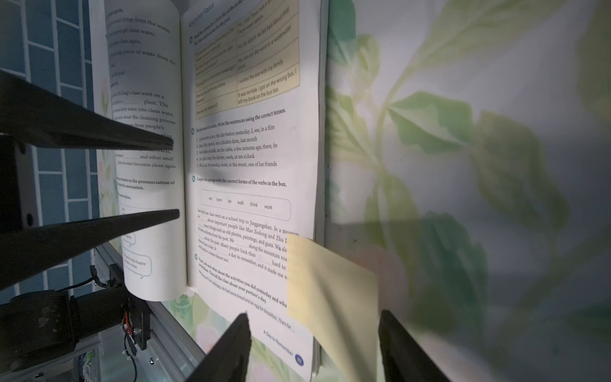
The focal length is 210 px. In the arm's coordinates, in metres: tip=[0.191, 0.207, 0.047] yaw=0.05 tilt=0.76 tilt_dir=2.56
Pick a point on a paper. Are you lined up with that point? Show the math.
Paper: pixel (330, 290)
Going straight down, the gripper lands at: (339, 292)
Gap right in the picture ≈ -0.006 m
Gap up in the picture ≈ -0.001 m
Picture right, in the arm's axes = (cos(yaw), sin(yaw)) = (cos(0.05), sin(0.05)) = (0.999, 0.050)
Picture up, in the arm's axes = (-sin(yaw), cos(yaw)) = (-0.050, 0.999)
Move = gap right · picture right + gap up · picture up = -0.006 · (0.999, 0.050) + (-0.001) · (-0.050, 0.999) = (-0.006, -0.001) m
Goal = tip + move = (0.191, 0.207) + (-0.006, -0.001) = (0.185, 0.206) m
Length of the move = √((-0.006)² + (-0.001)²) = 0.006 m
Lined up (within 0.02 m)? 0.006 < 0.02, so yes
